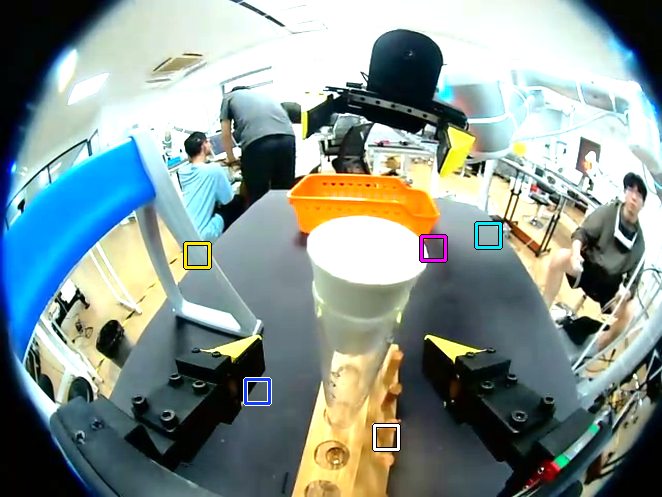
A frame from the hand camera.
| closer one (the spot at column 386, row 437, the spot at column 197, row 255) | The spot at column 386, row 437 |
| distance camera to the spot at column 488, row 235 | 44.8 cm |
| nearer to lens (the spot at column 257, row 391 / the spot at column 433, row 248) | The spot at column 257, row 391 |
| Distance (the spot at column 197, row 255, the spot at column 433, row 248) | 39.3 cm |
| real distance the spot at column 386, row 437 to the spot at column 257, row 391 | 14.8 cm |
